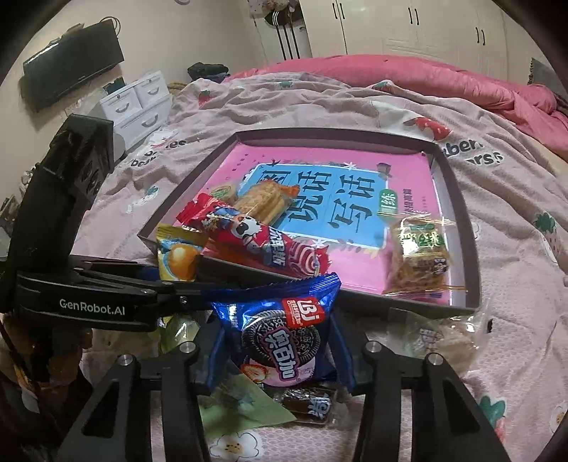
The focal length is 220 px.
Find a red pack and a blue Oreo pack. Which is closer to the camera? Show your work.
Red pack: pixel (206, 214), depth ≈ 13.0 cm
Blue Oreo pack: pixel (277, 326), depth ≈ 9.8 cm
Comparison: 9.8 < 13.0
Closer to the camera: blue Oreo pack
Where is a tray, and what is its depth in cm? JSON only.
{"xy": [348, 173], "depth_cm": 23.4}
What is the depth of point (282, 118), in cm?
37.3
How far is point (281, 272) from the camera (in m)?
0.146
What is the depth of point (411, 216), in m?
0.142
